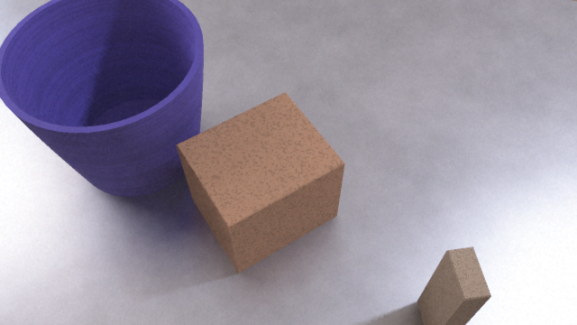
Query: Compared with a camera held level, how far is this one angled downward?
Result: 56 deg
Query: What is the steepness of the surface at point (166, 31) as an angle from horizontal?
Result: 81 deg
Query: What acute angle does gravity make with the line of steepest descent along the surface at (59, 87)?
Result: 10 deg
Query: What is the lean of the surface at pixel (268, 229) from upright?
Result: 0 deg
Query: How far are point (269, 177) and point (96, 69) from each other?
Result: 8.2 inches
